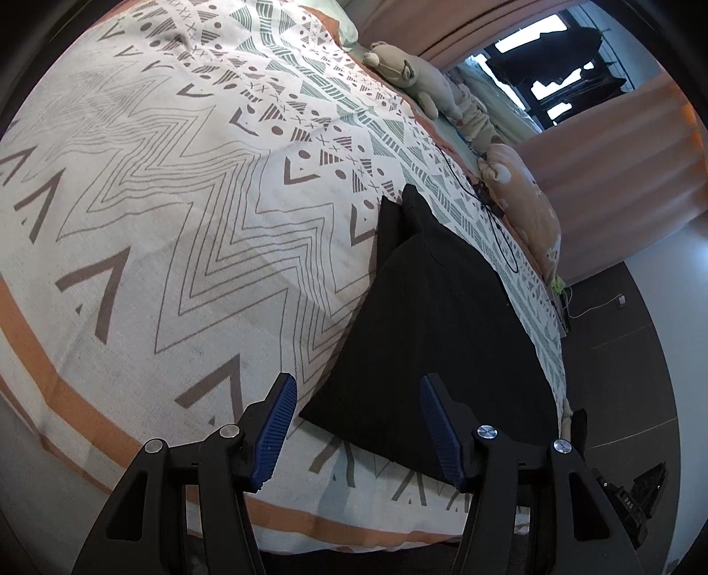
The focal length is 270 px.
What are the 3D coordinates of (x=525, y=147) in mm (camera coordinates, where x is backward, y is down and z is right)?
(-1197, -965, 1030)

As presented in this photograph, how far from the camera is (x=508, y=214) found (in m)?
1.01

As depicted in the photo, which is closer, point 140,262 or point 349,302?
point 140,262

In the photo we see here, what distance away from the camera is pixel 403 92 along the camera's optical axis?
0.88 metres

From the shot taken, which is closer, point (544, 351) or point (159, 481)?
point (159, 481)

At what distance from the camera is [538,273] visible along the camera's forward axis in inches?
42.05

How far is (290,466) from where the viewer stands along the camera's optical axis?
0.419 ft

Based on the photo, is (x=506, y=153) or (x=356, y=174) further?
(x=506, y=153)

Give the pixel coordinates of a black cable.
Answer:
(499, 221)

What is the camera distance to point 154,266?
10.7cm

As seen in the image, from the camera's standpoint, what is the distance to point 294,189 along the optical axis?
213 mm

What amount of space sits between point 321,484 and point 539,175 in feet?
6.25

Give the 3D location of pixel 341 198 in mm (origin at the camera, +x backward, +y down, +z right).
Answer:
(-251, -106, -14)

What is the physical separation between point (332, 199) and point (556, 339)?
39.71 inches

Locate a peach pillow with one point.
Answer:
(527, 203)

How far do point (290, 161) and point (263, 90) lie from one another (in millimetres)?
152

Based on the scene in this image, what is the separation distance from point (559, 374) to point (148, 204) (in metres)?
1.14

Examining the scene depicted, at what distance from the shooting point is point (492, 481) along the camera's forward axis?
2.04 inches

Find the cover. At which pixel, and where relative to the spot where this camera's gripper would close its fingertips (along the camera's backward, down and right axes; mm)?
(154, 198), offset (15, -97, -116)

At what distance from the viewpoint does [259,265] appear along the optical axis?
0.16 m
